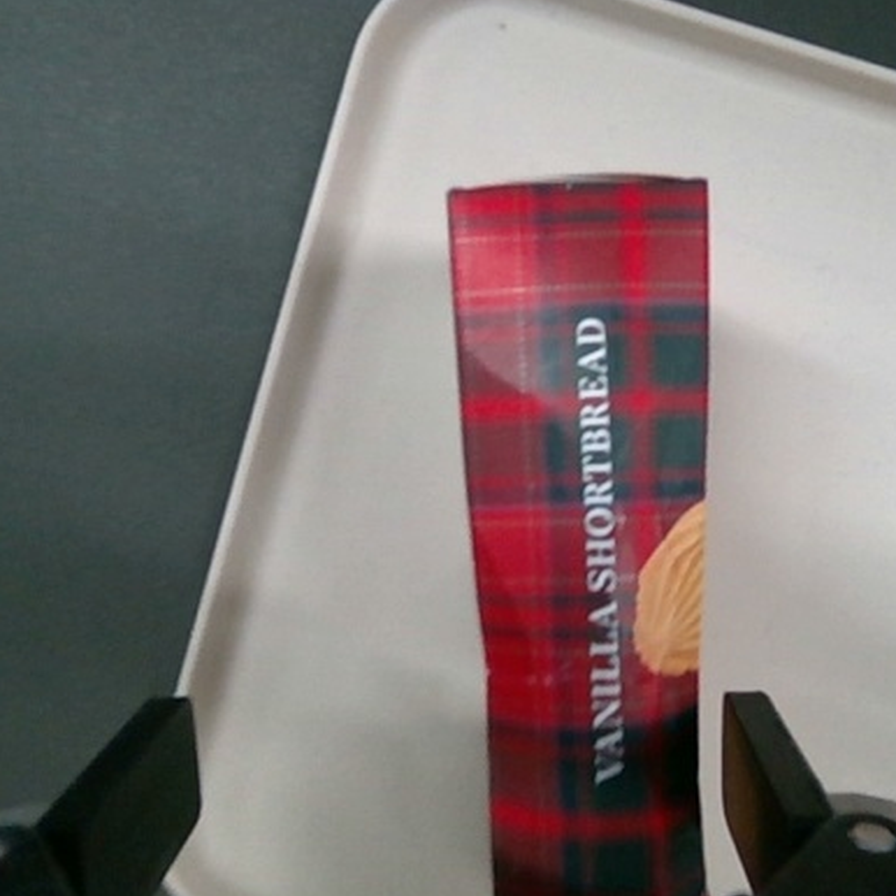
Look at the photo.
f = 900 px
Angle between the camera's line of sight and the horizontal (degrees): 82°
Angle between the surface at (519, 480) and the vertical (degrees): 77°
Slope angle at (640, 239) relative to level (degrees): 14°
